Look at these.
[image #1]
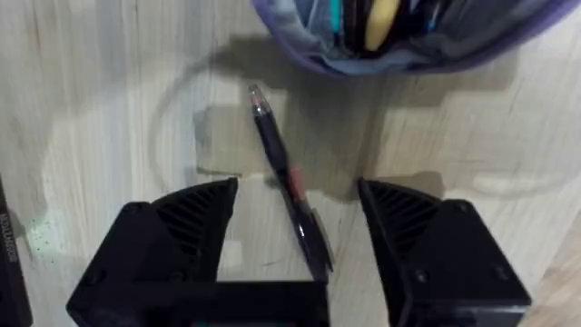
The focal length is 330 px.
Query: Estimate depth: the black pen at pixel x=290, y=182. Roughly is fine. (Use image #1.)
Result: 21 centimetres.
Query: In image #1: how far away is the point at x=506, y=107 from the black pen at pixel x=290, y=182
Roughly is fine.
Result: 13 centimetres.
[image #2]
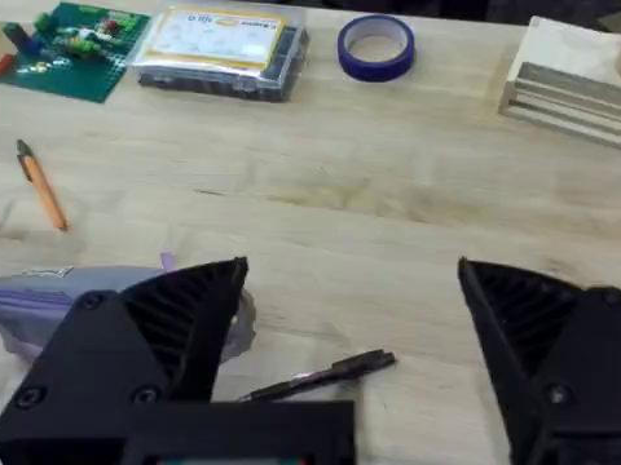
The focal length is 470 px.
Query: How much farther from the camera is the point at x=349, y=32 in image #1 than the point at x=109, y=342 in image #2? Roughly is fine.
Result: 5 centimetres.
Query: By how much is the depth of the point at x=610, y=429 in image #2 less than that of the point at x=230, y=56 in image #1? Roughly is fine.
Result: 11 centimetres.
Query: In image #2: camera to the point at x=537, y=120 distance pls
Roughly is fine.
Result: 51 centimetres.
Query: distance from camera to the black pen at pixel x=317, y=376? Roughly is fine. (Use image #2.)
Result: 41 centimetres.
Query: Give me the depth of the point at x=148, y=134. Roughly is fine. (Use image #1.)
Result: 21 centimetres.
